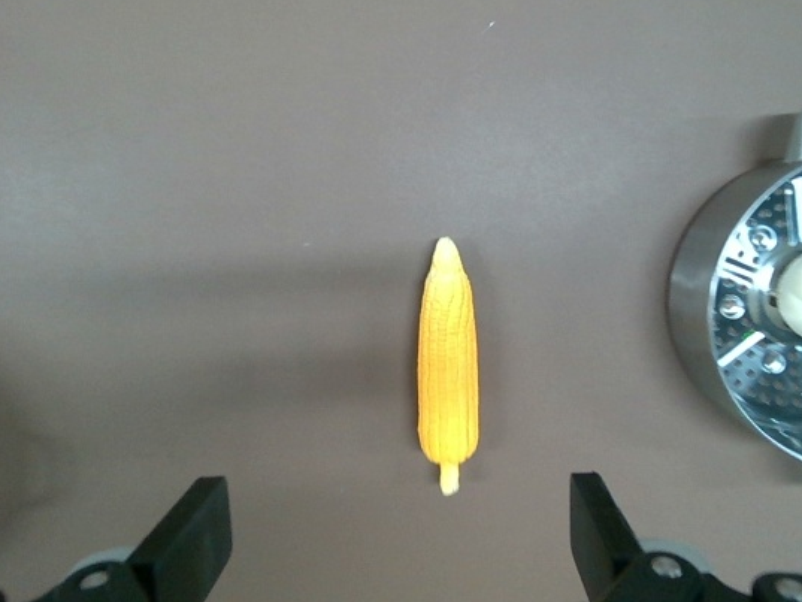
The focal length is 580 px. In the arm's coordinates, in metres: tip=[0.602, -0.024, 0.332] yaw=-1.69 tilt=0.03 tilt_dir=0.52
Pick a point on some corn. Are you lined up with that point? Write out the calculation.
Corn: pixel (447, 360)
Spot straight below the gripper: (430, 316)
Offset right in the image: about 0.013 m
Offset up in the image: about -0.034 m
Image right, in the arm's axes = (cos(yaw), sin(yaw)) = (cos(-1.69), sin(-1.69)) = (-0.119, -0.993)
Image up, in the arm's axes = (-sin(yaw), cos(yaw)) = (0.993, -0.119)
Move = offset right * image right + offset up * image up = 0.013 * (-0.119, -0.993) + (-0.034) * (0.993, -0.119) = (-0.035, -0.009) m
Target = tip + move = (0.602, -0.024) + (-0.035, -0.009) = (0.567, -0.033) m
Distance to move = sqrt((-0.035)^2 + (-0.009)^2) = 0.036 m
Lined up (within 0.02 m)? 0.036 >= 0.02, so no
